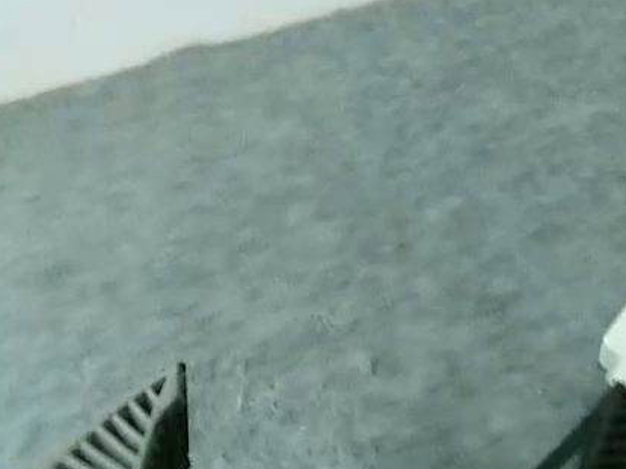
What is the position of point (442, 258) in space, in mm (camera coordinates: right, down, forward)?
(57, 11, 305)

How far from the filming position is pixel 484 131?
14.01 inches

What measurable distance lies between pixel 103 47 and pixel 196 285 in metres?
0.234

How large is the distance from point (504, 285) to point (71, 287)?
21.2 centimetres

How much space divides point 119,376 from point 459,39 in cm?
27.3

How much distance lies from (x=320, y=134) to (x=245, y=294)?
0.114 m

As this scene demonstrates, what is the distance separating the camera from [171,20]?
467 millimetres

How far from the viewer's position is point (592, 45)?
383 millimetres

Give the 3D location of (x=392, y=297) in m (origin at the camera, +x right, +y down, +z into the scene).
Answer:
(0.034, 0.027, 0.296)

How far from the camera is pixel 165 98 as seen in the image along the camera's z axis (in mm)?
444

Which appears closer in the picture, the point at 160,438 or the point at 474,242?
the point at 160,438

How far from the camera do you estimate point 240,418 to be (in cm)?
27.0

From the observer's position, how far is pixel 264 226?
343mm

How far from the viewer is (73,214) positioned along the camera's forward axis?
38.5cm

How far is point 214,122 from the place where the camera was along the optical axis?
16.28 inches

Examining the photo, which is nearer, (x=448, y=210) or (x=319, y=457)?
(x=319, y=457)

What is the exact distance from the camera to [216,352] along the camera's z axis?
0.296 metres

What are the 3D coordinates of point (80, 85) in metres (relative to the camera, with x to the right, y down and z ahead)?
(-0.167, -0.107, 0.483)

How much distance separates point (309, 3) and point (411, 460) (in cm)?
32.8

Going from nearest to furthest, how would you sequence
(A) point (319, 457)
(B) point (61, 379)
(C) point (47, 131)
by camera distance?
(A) point (319, 457), (B) point (61, 379), (C) point (47, 131)

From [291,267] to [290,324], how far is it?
0.033m

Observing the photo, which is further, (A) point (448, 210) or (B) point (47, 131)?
(B) point (47, 131)

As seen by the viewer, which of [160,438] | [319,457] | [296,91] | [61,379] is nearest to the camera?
[160,438]
